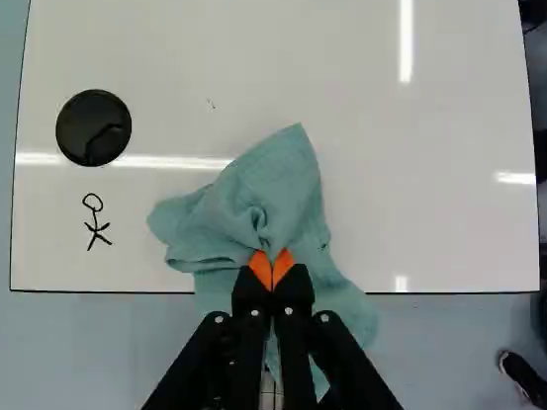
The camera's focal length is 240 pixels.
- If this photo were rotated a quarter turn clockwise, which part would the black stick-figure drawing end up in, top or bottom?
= top
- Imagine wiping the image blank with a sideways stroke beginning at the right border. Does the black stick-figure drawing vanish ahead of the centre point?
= no
